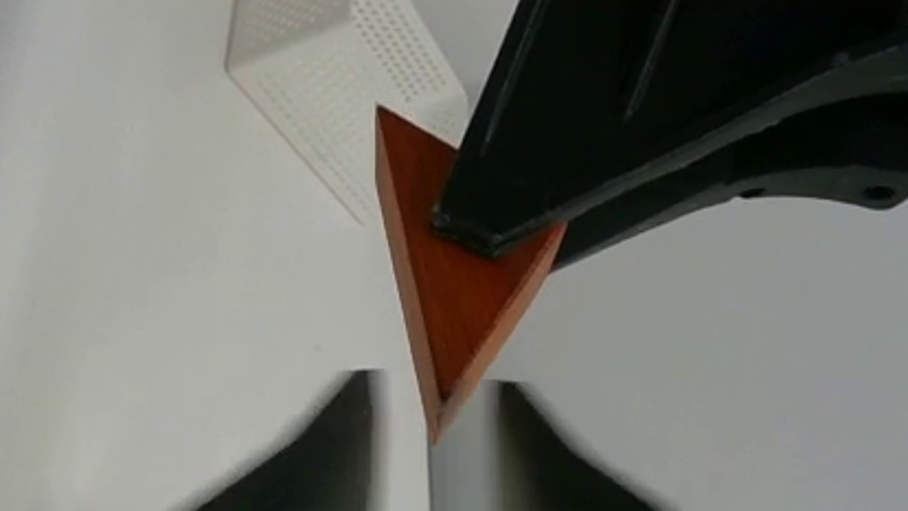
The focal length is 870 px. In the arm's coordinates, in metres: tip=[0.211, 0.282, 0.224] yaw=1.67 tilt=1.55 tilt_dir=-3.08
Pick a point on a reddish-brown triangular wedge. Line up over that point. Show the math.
Reddish-brown triangular wedge: at (463, 301)
Going straight down, the gripper lands at: (427, 410)
Gap right in the image ≈ -0.012 m, after correcting for the viewing angle (in raw pixels, the point is right of the landing spot)
Gap up in the image ≈ 0.010 m
Image right, in the arm's axes = (cos(yaw), sin(yaw)) = (cos(1.67), sin(1.67)) = (-0.099, 0.995)
Image up, in the arm's axes = (-sin(yaw), cos(yaw)) = (-0.995, -0.099)
Move = gap right × image right + gap up × image up = -0.012 × (-0.099, 0.995) + 0.010 × (-0.995, -0.099) = (-0.009, -0.013) m
Goal = tip + move = (0.211, 0.282) + (-0.009, -0.013) = (0.202, 0.269) m
Length of the move = √((-0.009)² + (-0.013)²) = 0.016 m
Lined up before moving (within 0.02 m)? 0.016 < 0.02, so yes
